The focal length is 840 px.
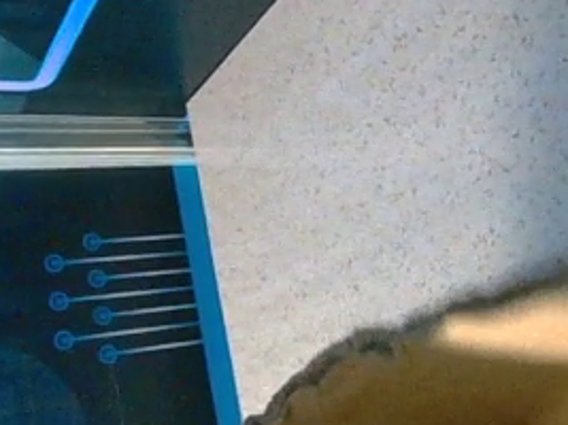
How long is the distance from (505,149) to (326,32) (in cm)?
20.3

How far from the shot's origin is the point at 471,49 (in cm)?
47.6

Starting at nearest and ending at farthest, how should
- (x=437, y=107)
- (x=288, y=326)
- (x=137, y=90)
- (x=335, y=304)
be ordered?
(x=437, y=107), (x=335, y=304), (x=288, y=326), (x=137, y=90)

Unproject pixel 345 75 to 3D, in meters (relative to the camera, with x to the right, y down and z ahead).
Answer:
(0.044, -0.098, 0.590)

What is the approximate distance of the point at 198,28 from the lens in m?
0.699

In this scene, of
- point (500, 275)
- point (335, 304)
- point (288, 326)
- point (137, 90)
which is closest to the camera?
point (500, 275)

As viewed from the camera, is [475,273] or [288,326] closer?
[475,273]

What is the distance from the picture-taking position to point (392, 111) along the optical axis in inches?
21.42

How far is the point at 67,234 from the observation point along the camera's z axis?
81.6cm

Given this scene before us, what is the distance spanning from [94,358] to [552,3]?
0.541 metres

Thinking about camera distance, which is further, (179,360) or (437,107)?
(179,360)

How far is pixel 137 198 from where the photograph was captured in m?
0.863

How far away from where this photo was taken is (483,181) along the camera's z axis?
47.3 centimetres

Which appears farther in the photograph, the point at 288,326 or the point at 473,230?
the point at 288,326

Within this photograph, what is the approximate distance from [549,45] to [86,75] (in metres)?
0.450

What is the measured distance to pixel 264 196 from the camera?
2.306ft

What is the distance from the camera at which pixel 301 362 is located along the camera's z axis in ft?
2.172

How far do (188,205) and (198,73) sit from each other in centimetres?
15.9

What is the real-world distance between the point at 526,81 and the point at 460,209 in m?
0.089

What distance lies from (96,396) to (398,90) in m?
0.424

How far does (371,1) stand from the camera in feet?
1.836

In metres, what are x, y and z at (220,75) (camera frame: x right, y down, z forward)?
(-0.058, -0.127, 0.768)

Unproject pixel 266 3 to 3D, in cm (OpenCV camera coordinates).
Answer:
(-1.4, -17.1, 67.4)
